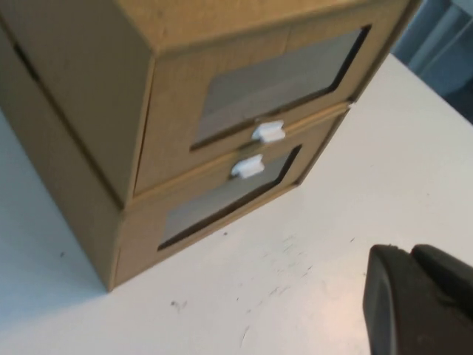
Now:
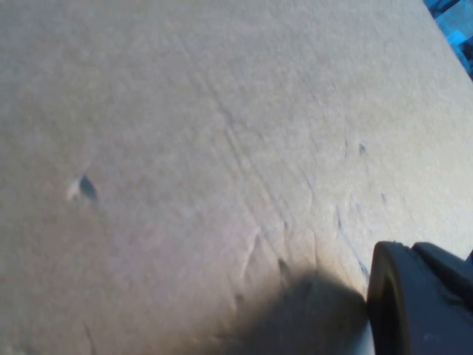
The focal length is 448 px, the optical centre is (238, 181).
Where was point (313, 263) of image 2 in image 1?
out of view
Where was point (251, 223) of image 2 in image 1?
out of view
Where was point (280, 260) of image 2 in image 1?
out of view
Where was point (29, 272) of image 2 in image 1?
out of view
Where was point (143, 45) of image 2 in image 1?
out of view
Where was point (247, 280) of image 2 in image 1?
out of view
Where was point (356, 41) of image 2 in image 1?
out of view
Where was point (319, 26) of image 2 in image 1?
out of view
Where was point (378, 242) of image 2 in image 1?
on the gripper
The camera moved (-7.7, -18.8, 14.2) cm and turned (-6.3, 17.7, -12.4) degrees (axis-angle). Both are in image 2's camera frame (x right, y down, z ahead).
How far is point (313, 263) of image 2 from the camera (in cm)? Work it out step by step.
In image 1: out of view, so can't triangulate
Depth by eye ≈ 10.3 cm
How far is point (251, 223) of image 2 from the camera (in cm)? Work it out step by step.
In image 1: out of view, so can't triangulate
Depth by eye ≈ 9.6 cm
